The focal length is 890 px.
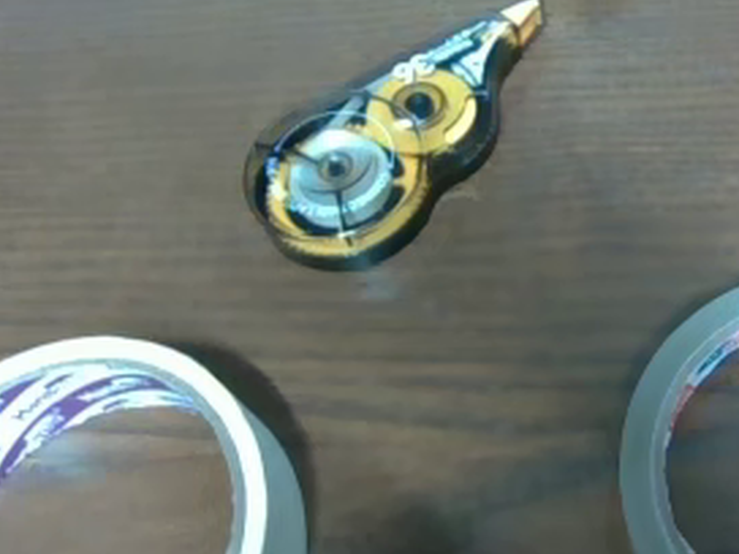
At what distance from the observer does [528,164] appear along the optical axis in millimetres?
234

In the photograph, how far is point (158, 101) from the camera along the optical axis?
27.9 cm

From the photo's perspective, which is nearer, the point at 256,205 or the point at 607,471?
the point at 607,471

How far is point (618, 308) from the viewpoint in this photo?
0.675 ft

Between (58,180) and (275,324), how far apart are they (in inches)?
3.37

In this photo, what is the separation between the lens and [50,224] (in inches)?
10.44

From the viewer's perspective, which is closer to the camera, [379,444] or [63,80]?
[379,444]

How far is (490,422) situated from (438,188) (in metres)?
0.07

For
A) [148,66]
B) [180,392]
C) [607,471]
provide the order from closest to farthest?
[607,471], [180,392], [148,66]

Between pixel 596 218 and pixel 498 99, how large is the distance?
0.05 meters

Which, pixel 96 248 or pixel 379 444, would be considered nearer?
pixel 379 444

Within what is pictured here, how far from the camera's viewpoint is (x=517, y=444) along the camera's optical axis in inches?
7.70

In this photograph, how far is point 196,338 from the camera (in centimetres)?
23.4

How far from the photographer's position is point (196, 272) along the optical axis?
243mm

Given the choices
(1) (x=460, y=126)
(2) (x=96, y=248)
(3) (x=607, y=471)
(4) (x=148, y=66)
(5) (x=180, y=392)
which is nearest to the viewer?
(3) (x=607, y=471)

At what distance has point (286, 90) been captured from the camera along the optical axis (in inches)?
10.56

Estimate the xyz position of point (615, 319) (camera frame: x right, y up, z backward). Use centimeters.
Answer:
(5.8, -1.0, -20.4)

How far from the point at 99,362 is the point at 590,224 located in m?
0.12

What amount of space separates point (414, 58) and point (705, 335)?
0.12 m

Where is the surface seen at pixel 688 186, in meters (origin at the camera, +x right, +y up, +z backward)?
(0.081, 0.024, -0.217)

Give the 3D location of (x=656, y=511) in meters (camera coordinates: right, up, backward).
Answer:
(0.059, -0.049, -0.174)

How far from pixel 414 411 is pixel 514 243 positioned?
1.98 inches

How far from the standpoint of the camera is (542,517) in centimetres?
18.6
